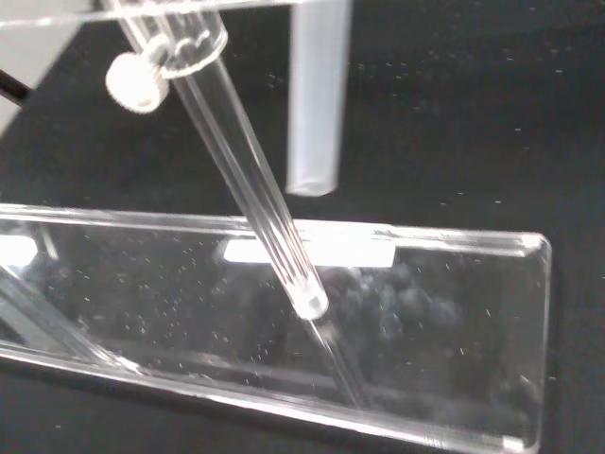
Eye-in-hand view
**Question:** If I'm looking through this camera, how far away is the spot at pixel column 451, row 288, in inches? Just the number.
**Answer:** 10.1

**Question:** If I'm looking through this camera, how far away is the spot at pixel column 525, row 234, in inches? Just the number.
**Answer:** 10.4

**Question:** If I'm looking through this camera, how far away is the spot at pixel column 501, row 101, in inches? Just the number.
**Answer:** 12.8

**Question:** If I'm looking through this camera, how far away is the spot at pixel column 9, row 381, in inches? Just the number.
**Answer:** 11.6

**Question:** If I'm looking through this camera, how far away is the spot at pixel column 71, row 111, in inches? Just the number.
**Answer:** 17.5

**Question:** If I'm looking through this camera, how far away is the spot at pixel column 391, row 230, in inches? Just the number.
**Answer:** 11.3

